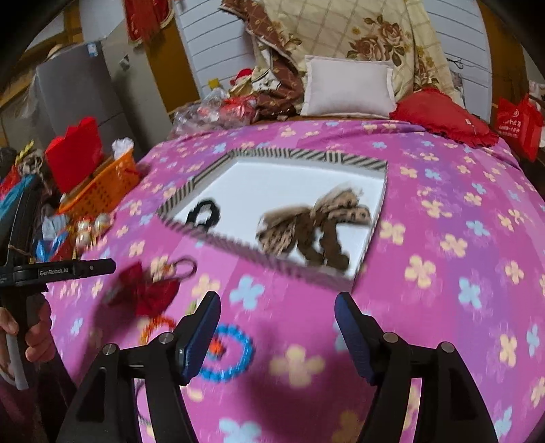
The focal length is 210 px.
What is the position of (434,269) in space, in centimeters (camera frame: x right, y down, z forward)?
(18.0, 3.0, 18.5)

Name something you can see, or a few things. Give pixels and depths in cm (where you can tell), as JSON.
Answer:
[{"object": "red cushion", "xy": [443, 116]}, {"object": "black scrunchie", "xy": [204, 213], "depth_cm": 34.2}, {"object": "orange basket", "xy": [102, 184], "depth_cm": 44.7}, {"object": "red bow hair tie", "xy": [146, 290]}, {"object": "brown scrunchie", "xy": [313, 225], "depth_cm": 23.2}, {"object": "striped-rim tray", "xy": [307, 157], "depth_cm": 35.9}]

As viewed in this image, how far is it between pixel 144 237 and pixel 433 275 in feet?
1.491

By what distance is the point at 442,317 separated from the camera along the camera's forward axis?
14.8 centimetres

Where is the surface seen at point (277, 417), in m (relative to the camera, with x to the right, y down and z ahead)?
(0.003, 0.144, 0.128)

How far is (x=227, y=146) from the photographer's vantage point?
574mm

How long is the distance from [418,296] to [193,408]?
24.6 cm

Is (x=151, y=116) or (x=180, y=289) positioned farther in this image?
(x=151, y=116)

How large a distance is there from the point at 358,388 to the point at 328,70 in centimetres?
107.2

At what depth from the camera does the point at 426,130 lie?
44.8cm

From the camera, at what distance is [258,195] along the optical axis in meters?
0.341

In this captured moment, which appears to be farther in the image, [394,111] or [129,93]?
[129,93]

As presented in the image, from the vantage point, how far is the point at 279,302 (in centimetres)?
20.6

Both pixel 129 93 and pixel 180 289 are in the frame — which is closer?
pixel 180 289

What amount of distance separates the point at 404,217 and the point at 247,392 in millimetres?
276

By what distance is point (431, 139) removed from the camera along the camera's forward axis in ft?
1.349

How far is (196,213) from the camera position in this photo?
0.336m

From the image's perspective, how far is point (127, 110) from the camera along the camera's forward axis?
3.876 feet
